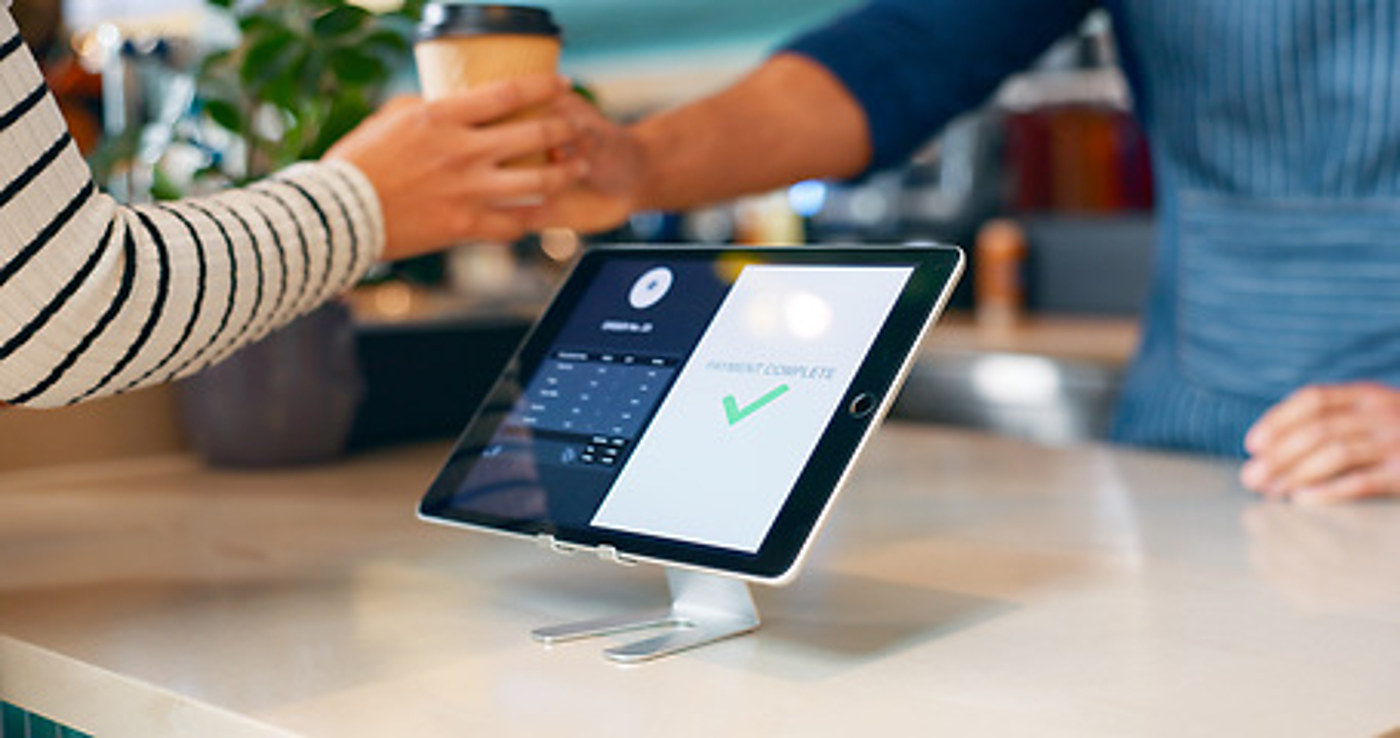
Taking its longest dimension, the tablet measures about 25.0 centimeters.
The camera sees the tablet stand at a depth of 105.4 centimeters.
